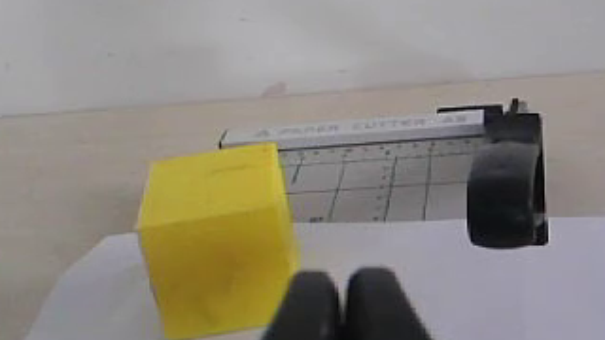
Q: In the real world, how wide is the yellow cube at x=218, y=235?
(a) 0.109 meters
(b) 0.063 meters
A: b
Q: Give the 3D distance separating the paper at x=511, y=310 and the yellow cube at x=218, y=235.
(a) 0.127 meters
(b) 0.289 meters
(c) 0.192 meters
A: a
